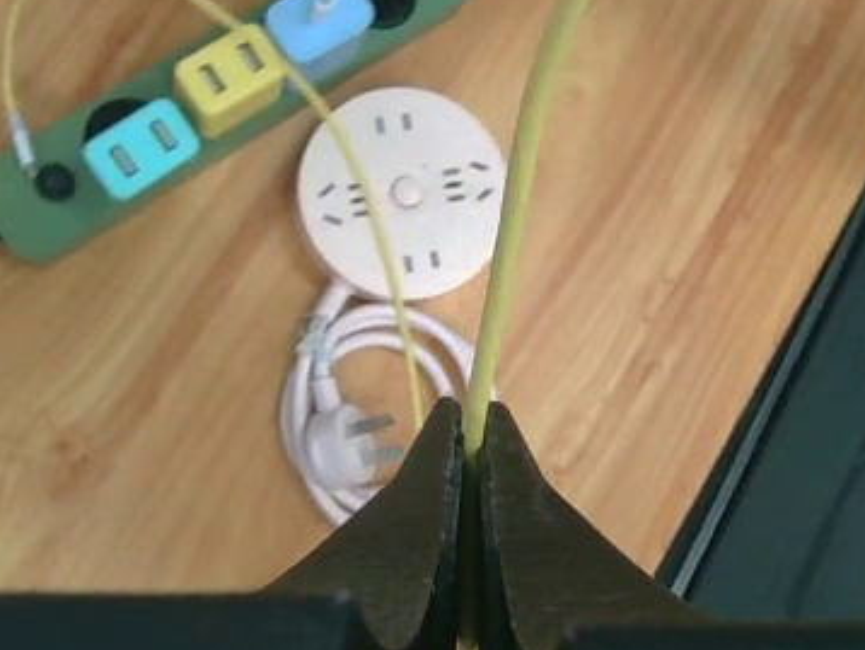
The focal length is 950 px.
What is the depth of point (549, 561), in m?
0.086
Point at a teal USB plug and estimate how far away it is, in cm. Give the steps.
Position in the image: (153, 143)
Opposite edges: (98, 177), (186, 122)
Apparent size = √((186 - 98)² + (177 - 122)²) = 104 px
Physical size ≈ 3.9 cm
Distance from the camera = focal length · physical size / apparent size = 950 · 3.9 / 104 = 35.6 cm
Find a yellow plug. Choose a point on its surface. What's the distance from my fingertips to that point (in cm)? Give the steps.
Where the fingertips would meet: at (470, 432), depth ≈ 14.9 cm
Yellow plug: at (233, 78), depth ≈ 37.5 cm
Forward = object depth - fingertip depth = 37.5 - 14.9 = 22.6 cm
Right of the fingertips ≈ -9.6 cm
Down from the fingertips ≈ -10.9 cm
Total distance = √(forward² + right² + down²) = √(22.6² + (-9.6)² + (-10.9)²) = 26.9 cm
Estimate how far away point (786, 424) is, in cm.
51.5
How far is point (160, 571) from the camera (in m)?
0.424
